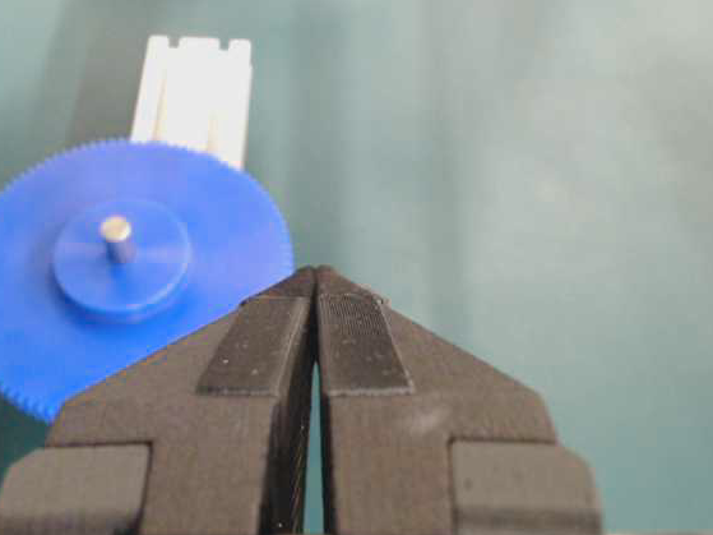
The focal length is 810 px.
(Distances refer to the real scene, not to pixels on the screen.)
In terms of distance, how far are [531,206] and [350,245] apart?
0.348ft

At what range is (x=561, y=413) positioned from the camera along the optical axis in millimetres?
376

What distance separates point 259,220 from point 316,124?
123mm

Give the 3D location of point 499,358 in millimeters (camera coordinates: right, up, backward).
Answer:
(68, -43, -391)

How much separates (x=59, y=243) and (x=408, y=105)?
0.24m

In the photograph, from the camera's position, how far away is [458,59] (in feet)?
1.72

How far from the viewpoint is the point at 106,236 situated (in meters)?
0.33

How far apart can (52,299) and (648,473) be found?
268 millimetres

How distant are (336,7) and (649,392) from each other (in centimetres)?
32.3

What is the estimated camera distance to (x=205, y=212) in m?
0.38

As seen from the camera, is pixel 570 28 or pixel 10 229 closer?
pixel 10 229

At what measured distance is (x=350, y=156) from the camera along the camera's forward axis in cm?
46.4

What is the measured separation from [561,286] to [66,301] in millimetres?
241

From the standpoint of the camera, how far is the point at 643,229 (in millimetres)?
447

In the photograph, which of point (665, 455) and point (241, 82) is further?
point (241, 82)

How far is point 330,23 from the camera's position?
536 mm

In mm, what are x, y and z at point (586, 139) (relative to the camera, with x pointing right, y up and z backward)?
(137, 76, -487)

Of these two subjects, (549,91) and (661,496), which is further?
(549,91)

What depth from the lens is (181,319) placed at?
33.8 centimetres

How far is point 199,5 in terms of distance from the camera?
537 millimetres

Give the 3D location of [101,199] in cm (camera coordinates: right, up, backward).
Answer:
(-11.8, 3.1, -37.2)
